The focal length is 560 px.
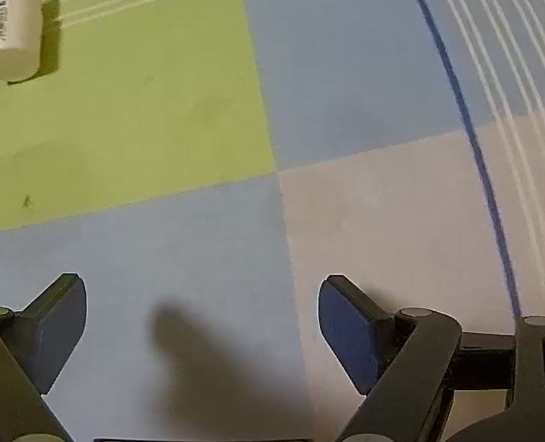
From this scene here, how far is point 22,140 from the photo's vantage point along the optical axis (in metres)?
0.229

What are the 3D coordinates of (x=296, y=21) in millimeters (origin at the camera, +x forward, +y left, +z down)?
(227, -11, -84)

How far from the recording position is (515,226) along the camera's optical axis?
0.187 metres

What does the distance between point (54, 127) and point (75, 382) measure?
110 mm

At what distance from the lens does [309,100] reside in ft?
0.705

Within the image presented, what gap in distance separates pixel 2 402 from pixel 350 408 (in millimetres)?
134

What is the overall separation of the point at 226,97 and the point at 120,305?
3.60 inches

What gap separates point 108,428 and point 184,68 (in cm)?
14.7

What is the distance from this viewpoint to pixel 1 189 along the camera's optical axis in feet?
0.733

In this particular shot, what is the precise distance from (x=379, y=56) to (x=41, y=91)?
0.150 meters

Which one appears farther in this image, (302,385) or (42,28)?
(42,28)

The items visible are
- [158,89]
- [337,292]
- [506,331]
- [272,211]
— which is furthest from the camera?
[158,89]

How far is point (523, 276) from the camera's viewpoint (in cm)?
18.2

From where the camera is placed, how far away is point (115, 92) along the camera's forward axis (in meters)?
0.229

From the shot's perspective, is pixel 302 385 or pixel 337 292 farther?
pixel 302 385

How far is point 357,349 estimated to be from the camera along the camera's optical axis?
10.9 cm

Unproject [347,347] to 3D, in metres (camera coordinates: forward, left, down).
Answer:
(0.116, -0.016, 0.027)

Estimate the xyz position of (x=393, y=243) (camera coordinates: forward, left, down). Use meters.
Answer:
(0.193, -0.042, 0.008)

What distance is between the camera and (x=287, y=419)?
0.181 m

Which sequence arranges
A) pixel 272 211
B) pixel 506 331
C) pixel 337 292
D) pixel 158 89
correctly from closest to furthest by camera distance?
pixel 337 292 < pixel 506 331 < pixel 272 211 < pixel 158 89

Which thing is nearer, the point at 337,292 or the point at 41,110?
the point at 337,292

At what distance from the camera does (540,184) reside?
0.190 meters

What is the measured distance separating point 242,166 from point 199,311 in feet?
0.185
